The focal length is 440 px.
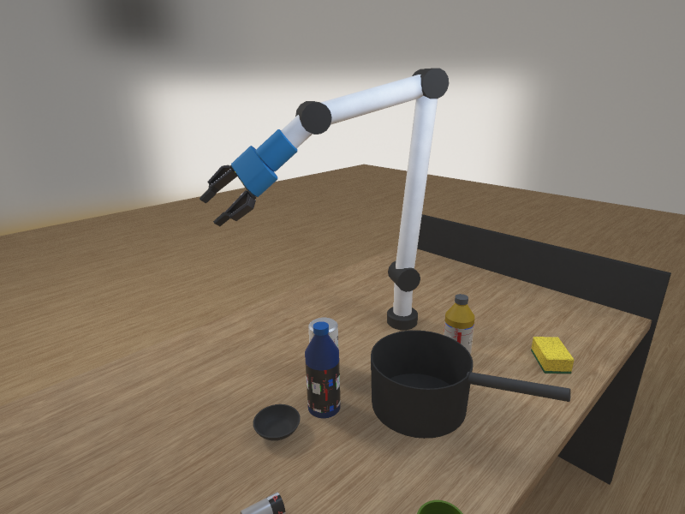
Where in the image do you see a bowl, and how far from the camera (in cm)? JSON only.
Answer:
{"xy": [276, 421], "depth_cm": 86.6}

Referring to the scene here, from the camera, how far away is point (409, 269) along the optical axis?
1.120 m

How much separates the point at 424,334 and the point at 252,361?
0.418m

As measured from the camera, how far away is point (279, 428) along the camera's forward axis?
849mm

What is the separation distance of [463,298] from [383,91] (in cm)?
49.3

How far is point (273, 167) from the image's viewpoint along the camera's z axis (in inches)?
36.60

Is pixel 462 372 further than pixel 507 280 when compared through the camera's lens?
No

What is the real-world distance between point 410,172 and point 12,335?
2416 millimetres

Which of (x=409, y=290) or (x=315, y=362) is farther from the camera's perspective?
(x=409, y=290)

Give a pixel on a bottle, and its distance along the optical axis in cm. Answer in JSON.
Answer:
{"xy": [323, 373], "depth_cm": 83.8}

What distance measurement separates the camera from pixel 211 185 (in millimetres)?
969

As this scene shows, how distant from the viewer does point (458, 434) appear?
2.727ft

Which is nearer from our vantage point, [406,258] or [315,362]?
[315,362]

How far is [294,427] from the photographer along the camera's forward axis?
2.758 ft

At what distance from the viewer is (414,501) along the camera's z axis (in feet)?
2.301

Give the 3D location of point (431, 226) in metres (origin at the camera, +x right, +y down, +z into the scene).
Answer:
(0.337, -0.116, 1.665)

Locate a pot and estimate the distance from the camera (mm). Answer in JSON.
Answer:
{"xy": [432, 370], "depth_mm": 983}

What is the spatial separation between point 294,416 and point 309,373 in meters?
0.094

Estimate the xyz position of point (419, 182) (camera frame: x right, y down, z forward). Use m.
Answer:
(0.186, -0.180, 1.051)

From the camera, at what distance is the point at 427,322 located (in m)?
1.216
